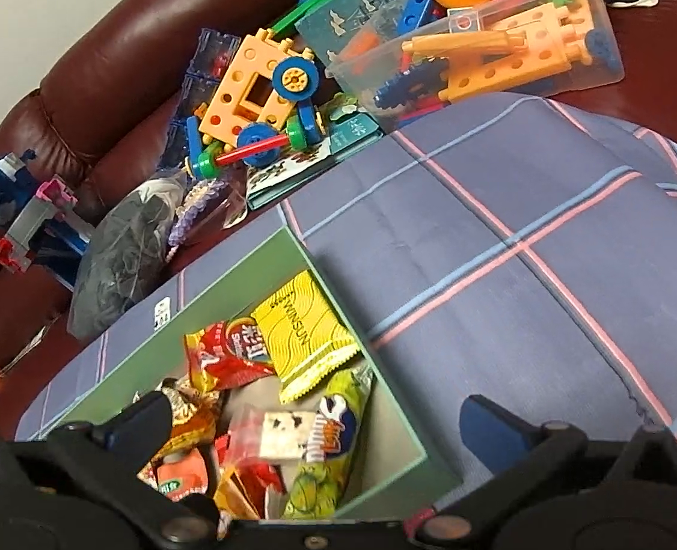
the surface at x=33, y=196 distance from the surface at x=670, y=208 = 855 mm
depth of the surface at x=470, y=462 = 223 mm
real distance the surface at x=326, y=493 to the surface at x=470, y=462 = 80 mm
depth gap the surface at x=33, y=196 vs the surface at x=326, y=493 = 427 mm
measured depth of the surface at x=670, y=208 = 255 mm
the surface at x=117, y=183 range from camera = 887 mm
